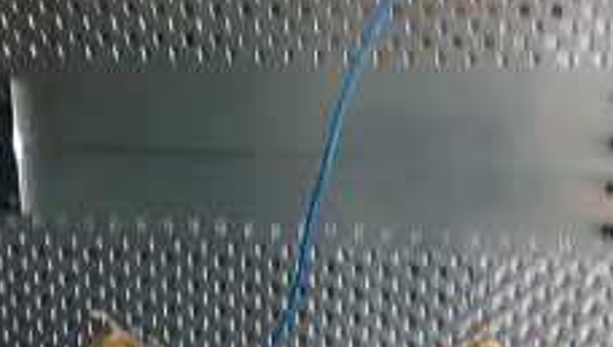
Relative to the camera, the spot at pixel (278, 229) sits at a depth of 0.577 m.
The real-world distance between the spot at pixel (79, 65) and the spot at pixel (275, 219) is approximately 0.174 m.
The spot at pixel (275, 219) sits 0.574 m from the camera.
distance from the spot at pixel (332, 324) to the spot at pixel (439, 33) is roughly 0.216 m
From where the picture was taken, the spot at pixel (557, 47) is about 0.530 m away.
